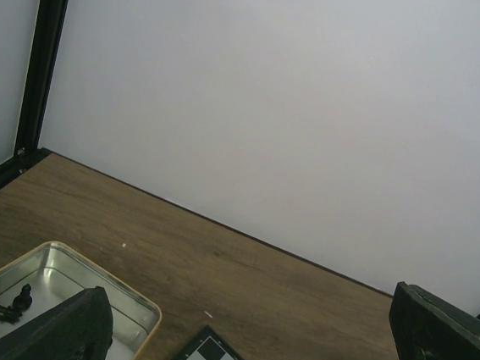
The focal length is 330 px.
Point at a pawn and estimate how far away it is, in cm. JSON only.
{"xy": [23, 301], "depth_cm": 39.6}
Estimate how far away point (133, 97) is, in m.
0.633
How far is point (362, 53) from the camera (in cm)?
58.6
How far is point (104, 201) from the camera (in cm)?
61.9
